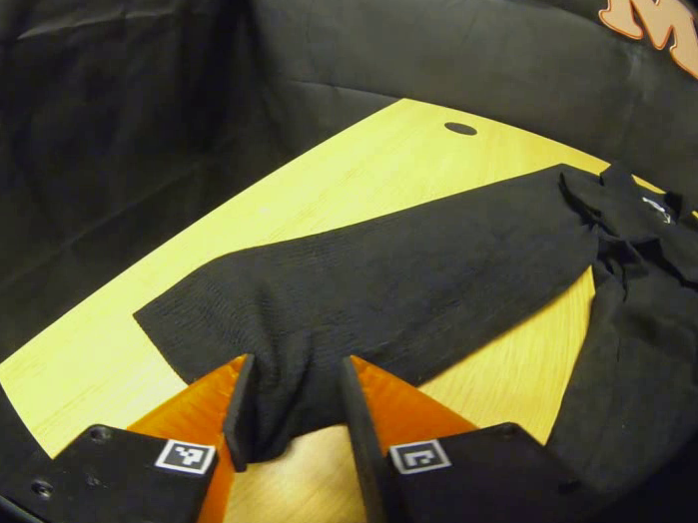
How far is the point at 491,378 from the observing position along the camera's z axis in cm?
14.1

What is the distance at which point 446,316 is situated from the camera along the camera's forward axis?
0.167 meters

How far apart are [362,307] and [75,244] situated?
18.65 inches

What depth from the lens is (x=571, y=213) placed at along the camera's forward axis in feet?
0.870

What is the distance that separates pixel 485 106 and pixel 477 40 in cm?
16.0

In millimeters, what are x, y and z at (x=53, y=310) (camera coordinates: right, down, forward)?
(-475, 113, 345)

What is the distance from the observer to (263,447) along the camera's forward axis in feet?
0.346

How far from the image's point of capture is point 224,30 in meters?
0.457

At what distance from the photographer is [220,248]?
18.9cm

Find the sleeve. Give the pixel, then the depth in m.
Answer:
(382, 286), 0.178 m

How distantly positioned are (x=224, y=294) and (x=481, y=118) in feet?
1.841

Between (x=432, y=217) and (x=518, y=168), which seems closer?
(x=432, y=217)

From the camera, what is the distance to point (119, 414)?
0.100 metres

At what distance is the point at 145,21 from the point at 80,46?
0.139 meters

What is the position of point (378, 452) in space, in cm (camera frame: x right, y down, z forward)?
(1.1, 6.1, 7.3)

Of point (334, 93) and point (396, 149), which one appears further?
point (334, 93)

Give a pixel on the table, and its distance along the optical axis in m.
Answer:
(313, 197), 0.244 m

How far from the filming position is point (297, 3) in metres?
0.474

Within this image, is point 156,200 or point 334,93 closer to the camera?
point 156,200

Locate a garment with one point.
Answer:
(662, 336)
